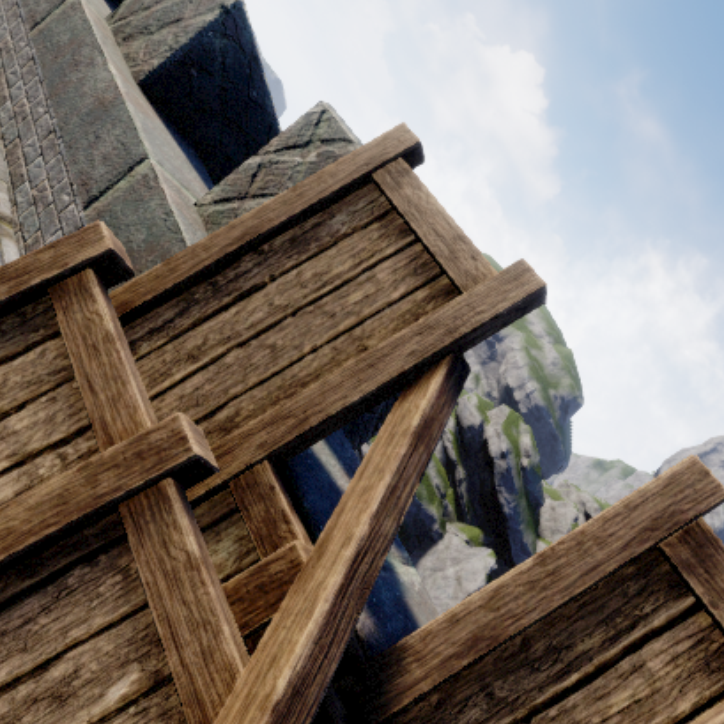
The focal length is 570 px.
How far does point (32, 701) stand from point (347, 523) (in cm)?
91

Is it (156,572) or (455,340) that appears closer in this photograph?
(156,572)

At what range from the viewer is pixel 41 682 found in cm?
151

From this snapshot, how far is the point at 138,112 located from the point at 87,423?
3.05 metres

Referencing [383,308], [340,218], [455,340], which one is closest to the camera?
[455,340]

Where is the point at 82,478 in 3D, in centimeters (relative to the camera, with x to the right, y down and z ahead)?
(-80, 35, 172)

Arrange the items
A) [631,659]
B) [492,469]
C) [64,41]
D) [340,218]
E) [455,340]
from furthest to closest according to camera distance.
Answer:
1. [492,469]
2. [64,41]
3. [340,218]
4. [455,340]
5. [631,659]

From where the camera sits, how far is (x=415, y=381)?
2095 mm

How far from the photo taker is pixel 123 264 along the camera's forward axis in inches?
88.7

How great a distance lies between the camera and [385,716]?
1.55m

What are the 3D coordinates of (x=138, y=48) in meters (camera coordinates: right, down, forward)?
(-1.77, -2.52, 5.07)

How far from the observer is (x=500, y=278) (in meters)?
2.12

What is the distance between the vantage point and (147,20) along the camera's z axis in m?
5.22

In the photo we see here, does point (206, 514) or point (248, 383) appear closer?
point (206, 514)

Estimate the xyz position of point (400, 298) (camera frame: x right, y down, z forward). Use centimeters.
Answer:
(17, -25, 227)

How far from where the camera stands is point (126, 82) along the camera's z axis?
14.9ft

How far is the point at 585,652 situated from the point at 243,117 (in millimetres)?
5081

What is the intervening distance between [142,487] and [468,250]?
144 centimetres

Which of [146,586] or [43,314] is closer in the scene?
[146,586]

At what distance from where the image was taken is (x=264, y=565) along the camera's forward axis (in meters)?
1.66

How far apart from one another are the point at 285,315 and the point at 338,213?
1.75 ft

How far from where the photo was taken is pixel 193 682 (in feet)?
4.59

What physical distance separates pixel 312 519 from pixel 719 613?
1.36m
